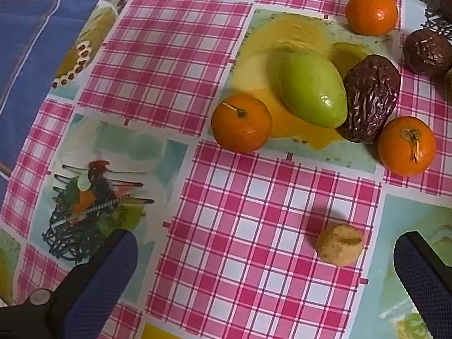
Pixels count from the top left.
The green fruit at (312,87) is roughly 3.7cm across.
